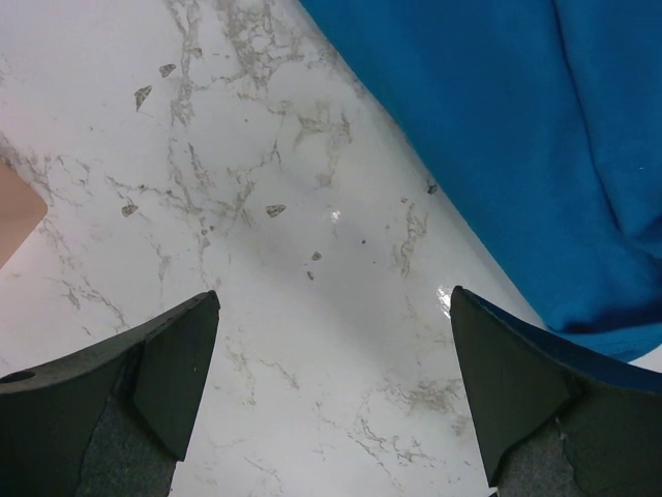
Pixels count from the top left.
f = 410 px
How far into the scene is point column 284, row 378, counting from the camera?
24.8 centimetres
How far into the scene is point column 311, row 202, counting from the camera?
21.7 centimetres
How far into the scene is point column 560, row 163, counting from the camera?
19.2 centimetres
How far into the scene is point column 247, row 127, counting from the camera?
21.1 centimetres
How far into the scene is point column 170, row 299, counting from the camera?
24.2 centimetres
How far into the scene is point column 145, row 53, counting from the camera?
20.6 centimetres
